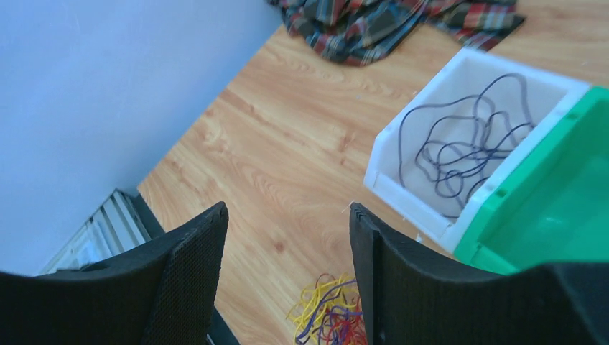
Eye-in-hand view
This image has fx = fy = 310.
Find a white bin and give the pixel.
403,194
